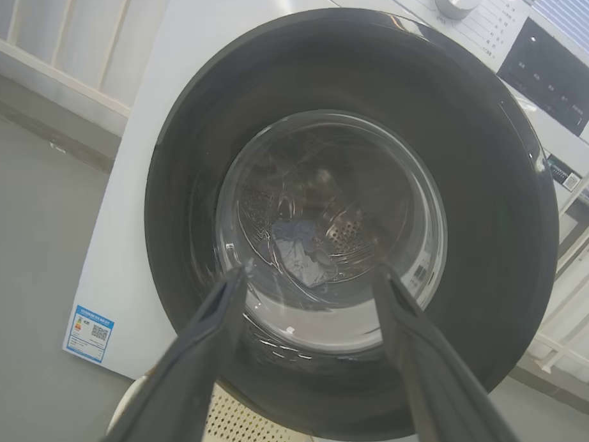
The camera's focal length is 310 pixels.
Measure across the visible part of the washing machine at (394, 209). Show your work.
Real size: about 50.6 cm
Edge pixels: (127, 125), (555, 261)
Apparent size = sqrt((555 - 127)^2 + (261 - 125)^2) = 449 px
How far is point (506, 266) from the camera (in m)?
0.288
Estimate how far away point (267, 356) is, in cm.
39.4
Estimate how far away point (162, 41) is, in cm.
36.4
